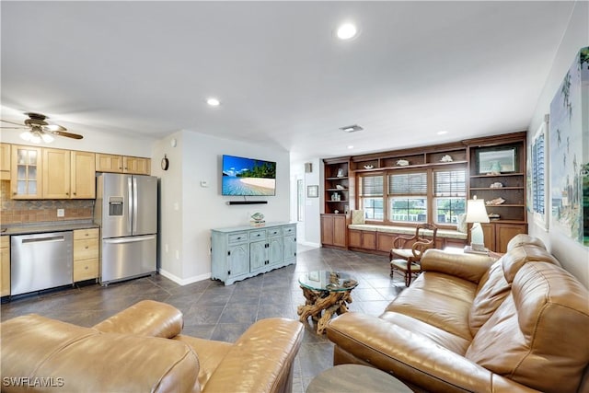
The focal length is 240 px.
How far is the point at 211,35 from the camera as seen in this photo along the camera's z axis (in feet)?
5.20

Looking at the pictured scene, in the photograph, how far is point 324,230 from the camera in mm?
6457

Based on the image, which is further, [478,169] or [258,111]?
[478,169]

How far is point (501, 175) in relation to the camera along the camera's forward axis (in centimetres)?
424

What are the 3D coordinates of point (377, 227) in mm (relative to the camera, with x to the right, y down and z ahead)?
(1912, 718, 5559)

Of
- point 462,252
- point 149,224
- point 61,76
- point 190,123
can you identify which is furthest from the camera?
point 149,224

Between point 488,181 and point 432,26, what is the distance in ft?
13.7

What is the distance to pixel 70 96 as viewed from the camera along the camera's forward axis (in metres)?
2.50

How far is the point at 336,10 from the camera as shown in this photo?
4.50 ft

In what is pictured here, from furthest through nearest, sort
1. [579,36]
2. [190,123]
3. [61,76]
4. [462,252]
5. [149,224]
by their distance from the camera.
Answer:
[149,224] → [190,123] → [462,252] → [61,76] → [579,36]

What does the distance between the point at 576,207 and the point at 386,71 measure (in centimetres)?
153

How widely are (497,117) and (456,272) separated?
2286 mm

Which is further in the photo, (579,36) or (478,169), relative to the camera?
(478,169)

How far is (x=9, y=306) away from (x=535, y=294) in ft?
16.4

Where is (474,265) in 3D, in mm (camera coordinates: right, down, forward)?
(1721, 660, 2316)

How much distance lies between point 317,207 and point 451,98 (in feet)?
14.4

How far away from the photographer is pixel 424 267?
259cm

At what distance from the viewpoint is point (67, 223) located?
3.83 m

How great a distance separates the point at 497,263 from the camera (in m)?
2.07

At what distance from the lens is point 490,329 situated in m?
1.28

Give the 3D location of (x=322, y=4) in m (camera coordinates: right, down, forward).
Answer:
(0.15, -1.05, 1.33)

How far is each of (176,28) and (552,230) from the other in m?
3.18

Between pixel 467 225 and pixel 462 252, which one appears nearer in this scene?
pixel 462 252
